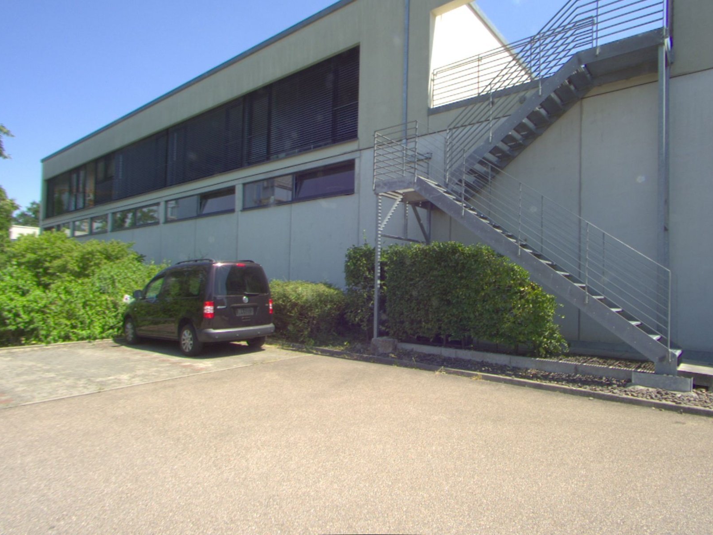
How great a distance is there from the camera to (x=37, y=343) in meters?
10.0

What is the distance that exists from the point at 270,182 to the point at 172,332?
841 cm

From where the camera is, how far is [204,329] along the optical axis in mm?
8366

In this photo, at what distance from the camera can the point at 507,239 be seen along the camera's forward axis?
7.17m

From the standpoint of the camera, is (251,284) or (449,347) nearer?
(449,347)

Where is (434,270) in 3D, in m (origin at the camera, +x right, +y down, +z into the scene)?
(1.47, 0.06, 8.15)

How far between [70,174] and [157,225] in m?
13.0

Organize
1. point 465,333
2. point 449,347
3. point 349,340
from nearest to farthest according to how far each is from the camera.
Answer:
point 465,333
point 449,347
point 349,340

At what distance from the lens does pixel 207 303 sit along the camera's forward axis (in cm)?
837

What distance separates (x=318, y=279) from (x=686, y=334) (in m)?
9.02

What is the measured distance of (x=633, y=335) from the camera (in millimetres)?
5952

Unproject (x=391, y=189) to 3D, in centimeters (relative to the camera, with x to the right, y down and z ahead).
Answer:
(72, -151, 878)

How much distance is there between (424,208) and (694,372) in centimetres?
627

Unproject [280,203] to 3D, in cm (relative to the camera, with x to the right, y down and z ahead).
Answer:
(-249, -205, 1468)

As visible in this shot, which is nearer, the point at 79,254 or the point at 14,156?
the point at 14,156

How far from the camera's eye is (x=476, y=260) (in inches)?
292

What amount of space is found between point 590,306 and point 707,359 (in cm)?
274

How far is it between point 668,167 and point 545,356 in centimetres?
359

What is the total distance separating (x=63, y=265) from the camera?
17594 millimetres

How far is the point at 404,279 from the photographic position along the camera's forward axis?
836cm

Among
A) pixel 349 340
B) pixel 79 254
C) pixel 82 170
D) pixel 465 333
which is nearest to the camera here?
pixel 465 333

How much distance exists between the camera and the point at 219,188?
1696 cm

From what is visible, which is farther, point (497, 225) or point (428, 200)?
point (428, 200)
